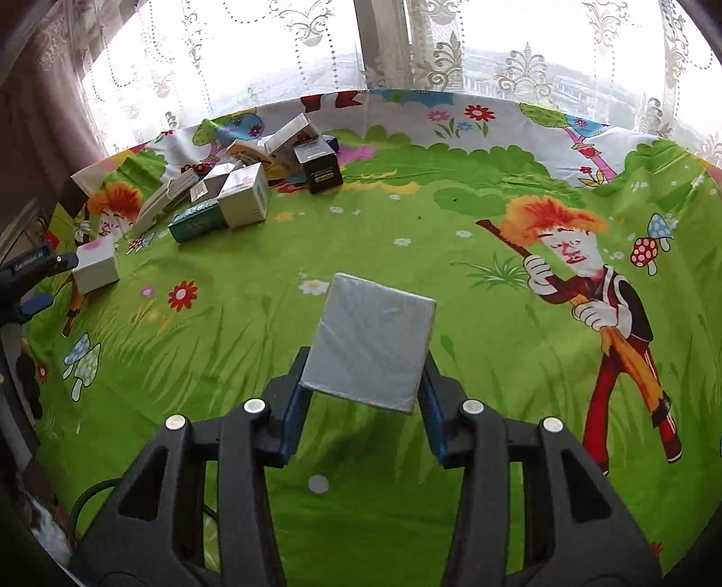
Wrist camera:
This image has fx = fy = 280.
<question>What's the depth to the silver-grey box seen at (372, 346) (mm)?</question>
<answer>94 mm</answer>
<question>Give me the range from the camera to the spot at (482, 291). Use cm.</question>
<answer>17.1 cm</answer>
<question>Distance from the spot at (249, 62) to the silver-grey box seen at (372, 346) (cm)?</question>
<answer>54.2 cm</answer>
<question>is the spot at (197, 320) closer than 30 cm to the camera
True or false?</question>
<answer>true</answer>
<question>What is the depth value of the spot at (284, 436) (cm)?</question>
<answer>6.8 cm</answer>
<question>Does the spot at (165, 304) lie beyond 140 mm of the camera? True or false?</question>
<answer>true</answer>
